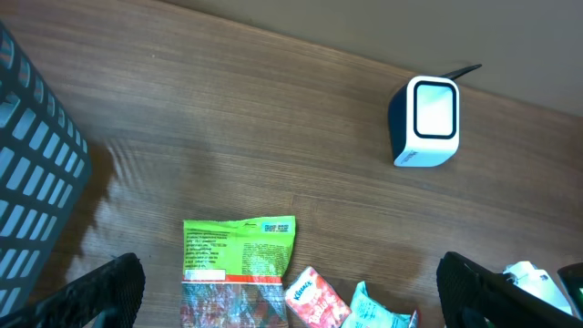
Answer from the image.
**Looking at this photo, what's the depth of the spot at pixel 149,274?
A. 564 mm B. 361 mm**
B

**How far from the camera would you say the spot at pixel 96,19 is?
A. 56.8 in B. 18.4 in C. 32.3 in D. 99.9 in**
B

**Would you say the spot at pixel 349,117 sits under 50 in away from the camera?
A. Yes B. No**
A

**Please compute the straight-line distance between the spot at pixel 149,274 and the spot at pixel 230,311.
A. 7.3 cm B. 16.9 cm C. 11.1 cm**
C

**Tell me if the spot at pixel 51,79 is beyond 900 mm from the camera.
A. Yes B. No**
B

